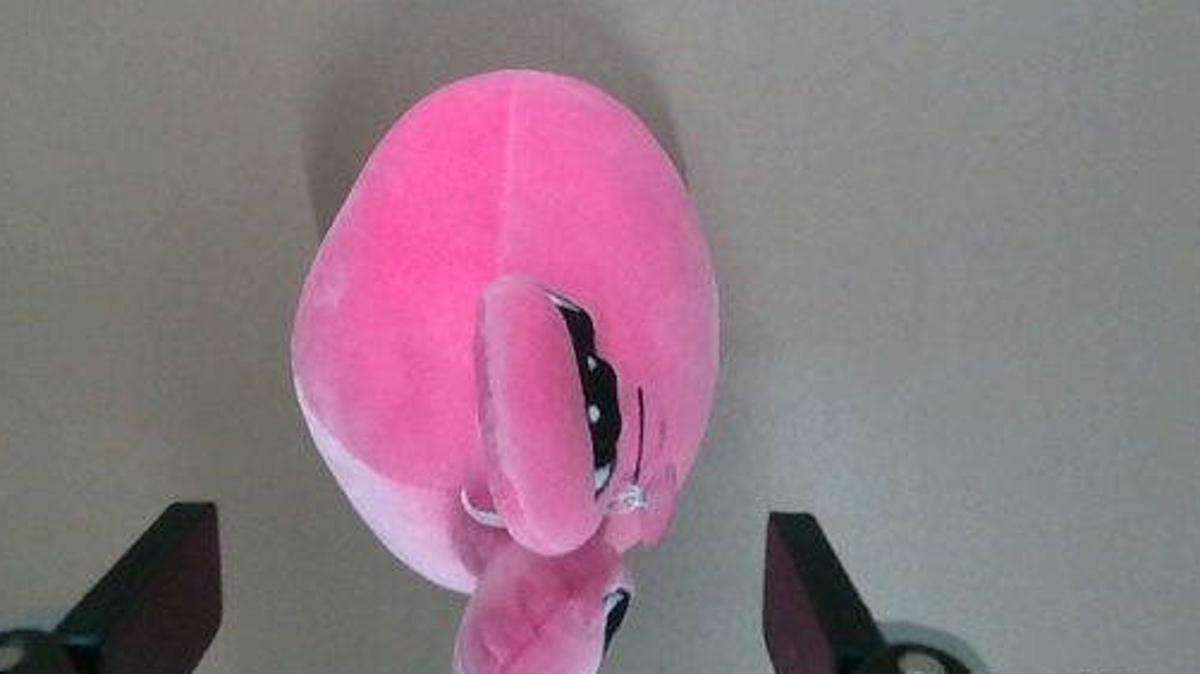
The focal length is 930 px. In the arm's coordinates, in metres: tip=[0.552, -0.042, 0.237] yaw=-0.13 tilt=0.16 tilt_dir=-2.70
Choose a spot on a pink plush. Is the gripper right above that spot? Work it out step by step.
Pink plush: at (505, 340)
Going straight down, the gripper lands at: (529, 468)
Gap right in the image ≈ -0.007 m
Gap up in the image ≈ 0.024 m
Image right, in the arm's axes = (cos(yaw), sin(yaw)) = (cos(-0.13), sin(-0.13)) = (0.992, -0.130)
Image up, in the arm's axes = (-sin(yaw), cos(yaw)) = (0.130, 0.992)
Move = gap right × image right + gap up × image up = -0.007 × (0.992, -0.130) + 0.024 × (0.130, 0.992) = (-0.004, 0.025) m
Goal = tip + move = (0.552, -0.042) + (-0.004, 0.025) = (0.548, -0.017) m
Length of the move = √((-0.004)² + 0.025²) = 0.025 m
Lined up (within 0.02 m)? 0.025 ≥ 0.02, so no
